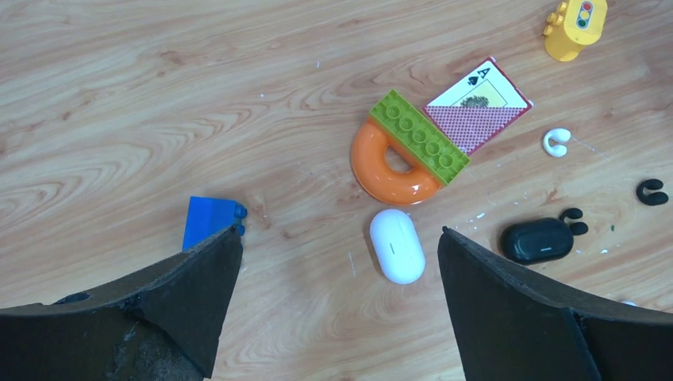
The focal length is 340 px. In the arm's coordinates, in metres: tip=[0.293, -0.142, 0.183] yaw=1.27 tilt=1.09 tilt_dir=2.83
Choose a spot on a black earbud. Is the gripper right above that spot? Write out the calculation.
Black earbud: at (655, 198)
Spot straight below the gripper: (333, 249)
Gap right in the image ≈ 0.309 m
Gap up in the image ≈ 0.053 m
Image right, in the arm's axes = (cos(yaw), sin(yaw)) = (cos(1.27), sin(1.27)) = (0.296, 0.955)
Image up, in the arm's axes = (-sin(yaw), cos(yaw)) = (-0.955, 0.296)
Move = gap right * image right + gap up * image up = 0.309 * (0.296, 0.955) + 0.053 * (-0.955, 0.296) = (0.041, 0.311) m
Target = tip + move = (0.293, -0.142) + (0.041, 0.311) = (0.334, 0.169) m
Length of the move = sqrt(0.041^2 + 0.311^2) = 0.314 m
Lined up (within 0.02 m)? 0.314 >= 0.02, so no
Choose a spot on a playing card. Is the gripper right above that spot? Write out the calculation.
Playing card: at (482, 103)
Spot straight below the gripper: (333, 249)
Gap right in the image ≈ 0.138 m
Gap up in the image ≈ 0.138 m
Image right, in the arm's axes = (cos(yaw), sin(yaw)) = (cos(1.27), sin(1.27)) = (0.296, 0.955)
Image up, in the arm's axes = (-sin(yaw), cos(yaw)) = (-0.955, 0.296)
Move = gap right * image right + gap up * image up = 0.138 * (0.296, 0.955) + 0.138 * (-0.955, 0.296) = (-0.091, 0.173) m
Target = tip + move = (0.293, -0.142) + (-0.091, 0.173) = (0.202, 0.031) m
Length of the move = sqrt((-0.091)^2 + 0.173^2) = 0.195 m
Lined up (within 0.02 m)? 0.195 >= 0.02, so no
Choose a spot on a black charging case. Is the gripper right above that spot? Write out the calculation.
Black charging case: at (536, 241)
Spot straight below the gripper: (333, 249)
Gap right in the image ≈ 0.179 m
Gap up in the image ≈ 0.008 m
Image right, in the arm's axes = (cos(yaw), sin(yaw)) = (cos(1.27), sin(1.27)) = (0.296, 0.955)
Image up, in the arm's axes = (-sin(yaw), cos(yaw)) = (-0.955, 0.296)
Move = gap right * image right + gap up * image up = 0.179 * (0.296, 0.955) + 0.008 * (-0.955, 0.296) = (0.045, 0.173) m
Target = tip + move = (0.293, -0.142) + (0.045, 0.173) = (0.338, 0.031) m
Length of the move = sqrt(0.045^2 + 0.173^2) = 0.179 m
Lined up (within 0.02 m)? 0.179 >= 0.02, so no
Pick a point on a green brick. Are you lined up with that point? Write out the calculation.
Green brick: at (405, 123)
Spot straight below the gripper: (333, 249)
Gap right in the image ≈ 0.062 m
Gap up in the image ≈ 0.114 m
Image right, in the arm's axes = (cos(yaw), sin(yaw)) = (cos(1.27), sin(1.27)) = (0.296, 0.955)
Image up, in the arm's axes = (-sin(yaw), cos(yaw)) = (-0.955, 0.296)
Move = gap right * image right + gap up * image up = 0.062 * (0.296, 0.955) + 0.114 * (-0.955, 0.296) = (-0.091, 0.093) m
Target = tip + move = (0.293, -0.142) + (-0.091, 0.093) = (0.202, -0.049) m
Length of the move = sqrt((-0.091)^2 + 0.093^2) = 0.130 m
Lined up (within 0.02 m)? 0.130 >= 0.02, so no
